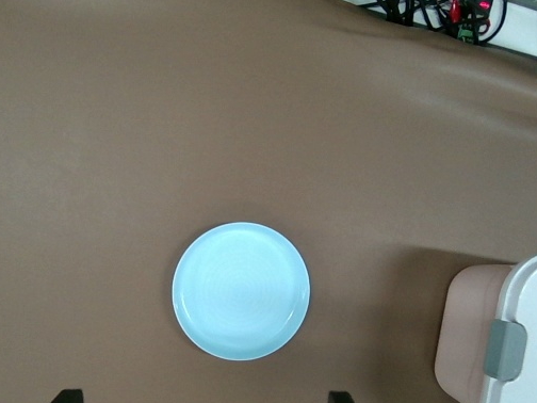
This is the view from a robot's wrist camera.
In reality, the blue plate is 186 mm wide.
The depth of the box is 457 mm.
